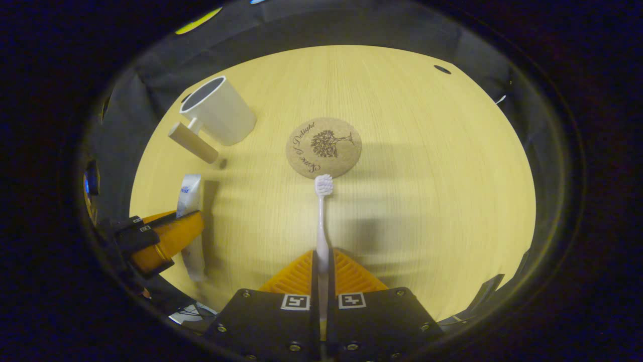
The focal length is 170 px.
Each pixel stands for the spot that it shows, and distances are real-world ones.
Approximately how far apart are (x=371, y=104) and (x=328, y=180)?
145 millimetres

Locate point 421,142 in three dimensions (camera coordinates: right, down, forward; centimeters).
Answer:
(12.4, -6.1, 16.7)

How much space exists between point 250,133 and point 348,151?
14.0 cm

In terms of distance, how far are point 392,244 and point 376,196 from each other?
0.058 m

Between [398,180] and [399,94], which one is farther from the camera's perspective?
[399,94]

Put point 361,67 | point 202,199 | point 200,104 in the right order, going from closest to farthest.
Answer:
point 200,104 → point 202,199 → point 361,67

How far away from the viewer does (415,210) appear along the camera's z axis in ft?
0.477

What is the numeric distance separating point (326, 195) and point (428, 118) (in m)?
0.193

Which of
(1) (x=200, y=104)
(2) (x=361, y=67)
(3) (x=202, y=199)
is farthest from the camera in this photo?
(2) (x=361, y=67)

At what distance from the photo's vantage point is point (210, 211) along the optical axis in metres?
0.173

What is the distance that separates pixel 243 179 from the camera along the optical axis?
0.591ft

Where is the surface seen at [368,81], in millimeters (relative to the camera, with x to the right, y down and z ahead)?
(80, -203, 214)

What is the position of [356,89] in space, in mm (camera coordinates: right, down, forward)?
(54, -172, 208)

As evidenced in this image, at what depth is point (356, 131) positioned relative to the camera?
0.585 ft

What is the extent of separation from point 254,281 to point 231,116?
8.80 inches

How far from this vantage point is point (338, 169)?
0.167 metres

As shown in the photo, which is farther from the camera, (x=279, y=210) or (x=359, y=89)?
(x=359, y=89)

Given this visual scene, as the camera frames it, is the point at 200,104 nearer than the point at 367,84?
Yes

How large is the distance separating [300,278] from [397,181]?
0.450 feet

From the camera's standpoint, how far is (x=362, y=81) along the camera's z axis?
21.5 centimetres

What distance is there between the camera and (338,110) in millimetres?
195

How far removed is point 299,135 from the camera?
18.5cm

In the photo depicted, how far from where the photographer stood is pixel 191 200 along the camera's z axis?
5.42 inches
